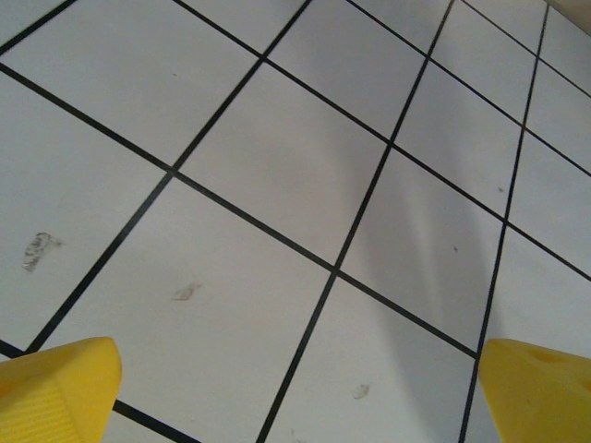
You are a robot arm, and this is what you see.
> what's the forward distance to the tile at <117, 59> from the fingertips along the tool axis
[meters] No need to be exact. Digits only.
0.15
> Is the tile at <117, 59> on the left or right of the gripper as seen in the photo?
left
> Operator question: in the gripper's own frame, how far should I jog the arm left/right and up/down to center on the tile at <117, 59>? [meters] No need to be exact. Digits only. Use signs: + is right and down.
[-0.10, -0.06]
